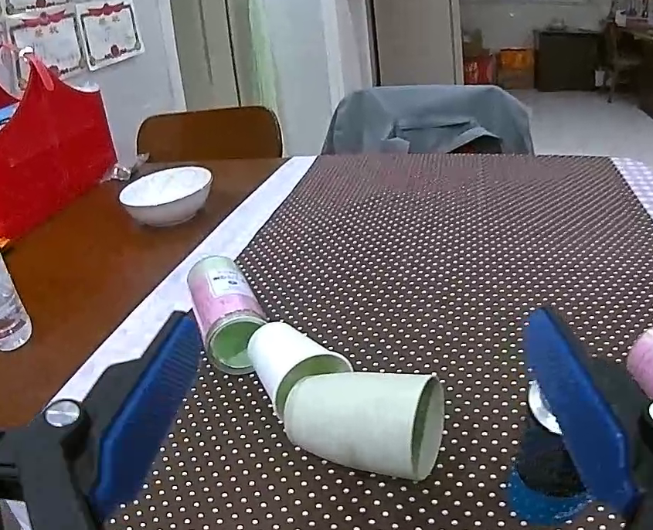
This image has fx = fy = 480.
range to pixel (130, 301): 59.0 centimeters
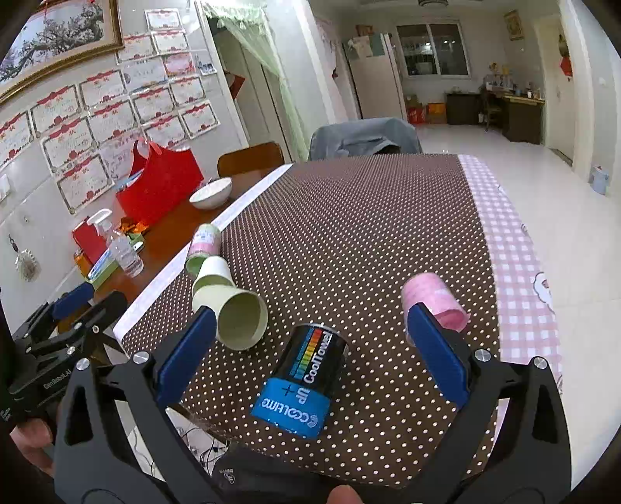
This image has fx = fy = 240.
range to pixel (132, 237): 77.4 centimeters
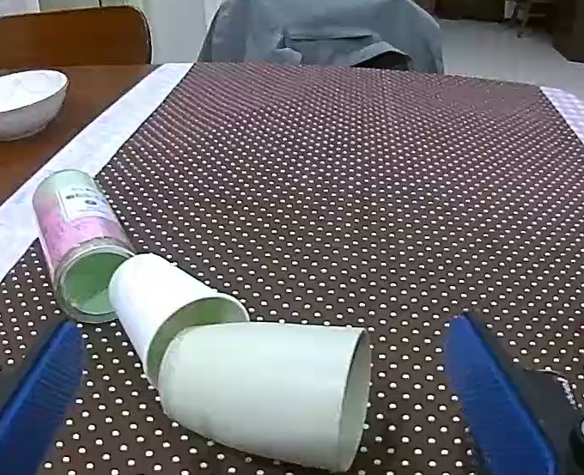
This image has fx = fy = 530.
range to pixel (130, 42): 100.1 centimeters
